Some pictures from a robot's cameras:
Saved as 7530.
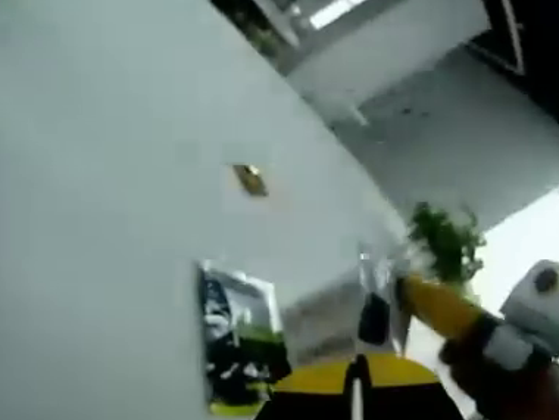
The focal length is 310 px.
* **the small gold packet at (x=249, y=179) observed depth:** 508 mm.
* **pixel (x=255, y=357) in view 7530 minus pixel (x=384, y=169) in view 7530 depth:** -2895 mm.
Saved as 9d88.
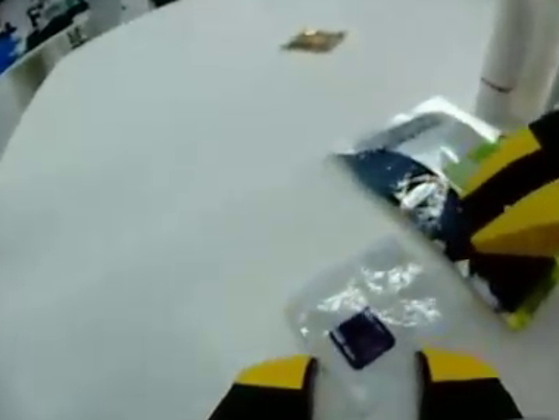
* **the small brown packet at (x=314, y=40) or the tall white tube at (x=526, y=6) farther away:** The small brown packet.
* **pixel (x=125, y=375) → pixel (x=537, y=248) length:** 199 mm.
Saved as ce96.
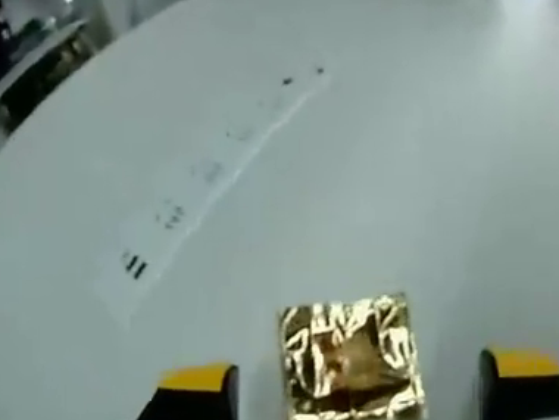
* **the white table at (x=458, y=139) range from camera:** 193 mm.
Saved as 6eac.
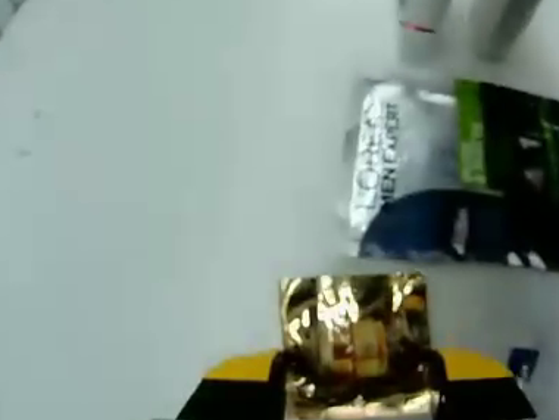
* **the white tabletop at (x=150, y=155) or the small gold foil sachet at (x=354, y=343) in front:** The small gold foil sachet.
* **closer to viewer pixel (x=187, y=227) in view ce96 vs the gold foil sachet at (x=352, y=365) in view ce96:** The gold foil sachet at (x=352, y=365) in view ce96.
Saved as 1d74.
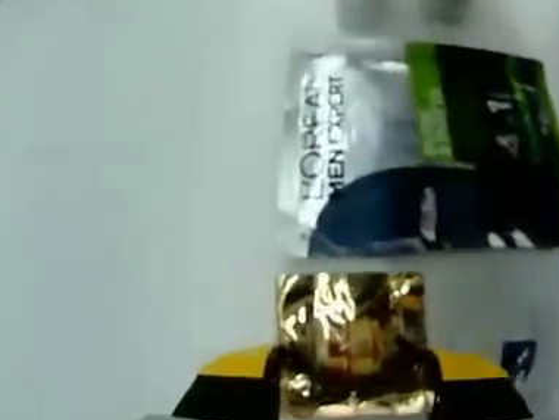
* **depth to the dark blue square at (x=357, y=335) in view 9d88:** 128 mm.
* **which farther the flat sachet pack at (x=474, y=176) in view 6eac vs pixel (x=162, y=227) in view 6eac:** Pixel (x=162, y=227) in view 6eac.
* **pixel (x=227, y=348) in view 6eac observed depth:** 157 mm.
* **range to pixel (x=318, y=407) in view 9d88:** 112 mm.
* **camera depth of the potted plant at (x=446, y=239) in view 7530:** 974 mm.
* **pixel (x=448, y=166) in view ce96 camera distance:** 182 mm.
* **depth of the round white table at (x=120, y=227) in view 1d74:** 155 mm.
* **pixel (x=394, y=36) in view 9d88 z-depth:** 336 mm.
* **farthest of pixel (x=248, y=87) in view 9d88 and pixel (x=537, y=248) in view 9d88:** Pixel (x=248, y=87) in view 9d88.
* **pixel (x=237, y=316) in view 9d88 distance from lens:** 146 mm.
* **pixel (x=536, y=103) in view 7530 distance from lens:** 2321 mm.
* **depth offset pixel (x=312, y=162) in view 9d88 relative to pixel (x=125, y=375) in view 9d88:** 69 mm.
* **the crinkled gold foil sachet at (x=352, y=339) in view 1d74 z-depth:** 109 mm.
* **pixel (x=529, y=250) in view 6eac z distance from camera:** 129 mm.
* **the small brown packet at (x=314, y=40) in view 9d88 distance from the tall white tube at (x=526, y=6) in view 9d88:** 262 mm.
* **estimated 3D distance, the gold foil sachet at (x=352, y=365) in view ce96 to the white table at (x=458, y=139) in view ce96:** 168 mm.
